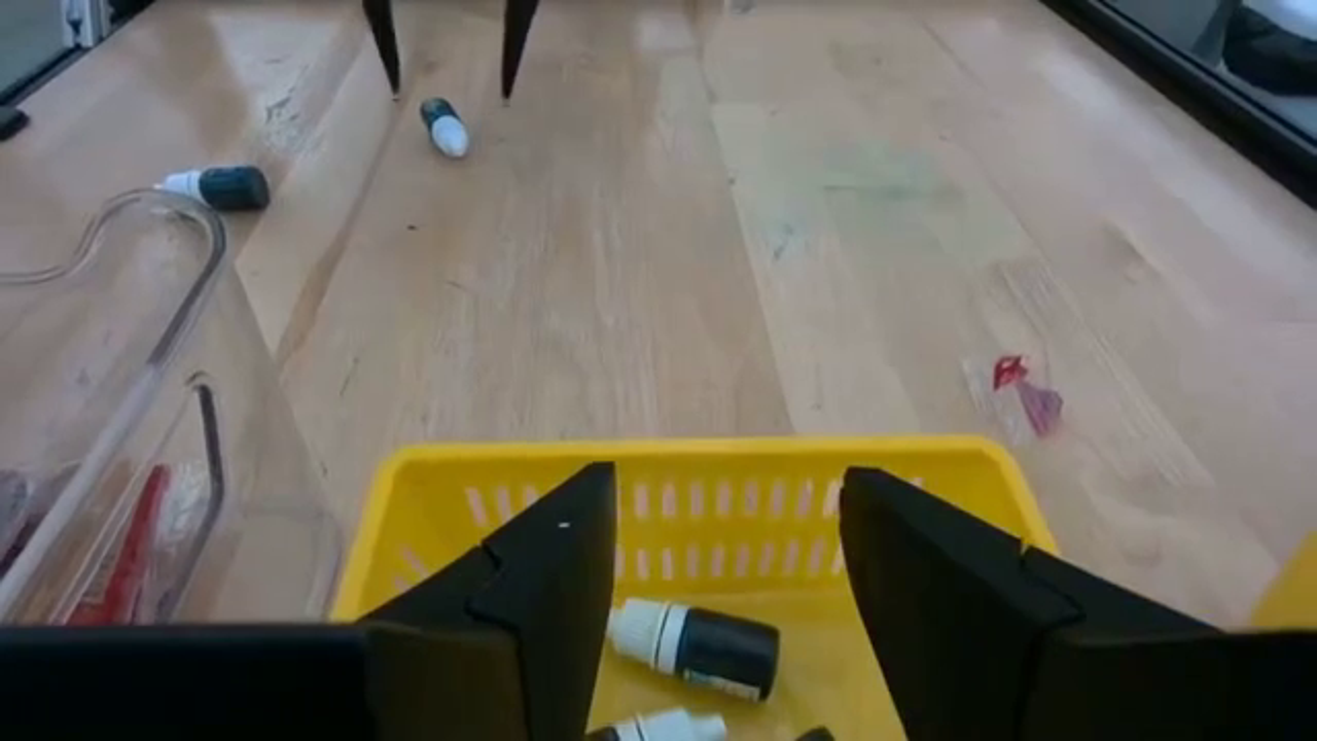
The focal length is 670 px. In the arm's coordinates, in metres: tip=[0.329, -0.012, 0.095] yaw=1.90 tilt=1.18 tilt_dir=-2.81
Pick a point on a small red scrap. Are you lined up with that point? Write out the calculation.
Small red scrap: pixel (1021, 392)
Where the gripper would land, going straight down: (704, 709)
Error right in the picture: about 0.127 m
Error up in the picture: about 0.114 m
Picture right, in the arm's axes = (cos(yaw), sin(yaw)) = (cos(1.90), sin(1.90)) = (-0.323, 0.946)
Picture up, in the arm's axes = (-sin(yaw), cos(yaw)) = (-0.946, -0.323)
Move = error right * picture right + error up * picture up = 0.127 * (-0.323, 0.946) + 0.114 * (-0.946, -0.323) = (-0.149, 0.083) m
Goal = tip + move = (0.329, -0.012) + (-0.149, 0.083) = (0.180, 0.071) m
Length of the move = sqrt((-0.149)^2 + 0.083^2) = 0.171 m
Lined up (within 0.02 m)? 0.171 >= 0.02, so no
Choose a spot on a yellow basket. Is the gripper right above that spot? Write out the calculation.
Yellow basket: pixel (700, 513)
Where the gripper would land, going straight down: (704, 709)
Error right in the picture: about -0.001 m
Error up in the picture: about 0.037 m
Picture right, in the arm's axes = (cos(yaw), sin(yaw)) = (cos(1.90), sin(1.90)) = (-0.323, 0.946)
Picture up, in the arm's axes = (-sin(yaw), cos(yaw)) = (-0.946, -0.323)
Move = error right * picture right + error up * picture up = -0.001 * (-0.323, 0.946) + 0.037 * (-0.946, -0.323) = (-0.035, -0.013) m
Goal = tip + move = (0.329, -0.012) + (-0.035, -0.013) = (0.294, -0.025) m
Length of the move = sqrt((-0.035)^2 + (-0.013)^2) = 0.037 m
Lined up (within 0.02 m)? 0.037 >= 0.02, so no
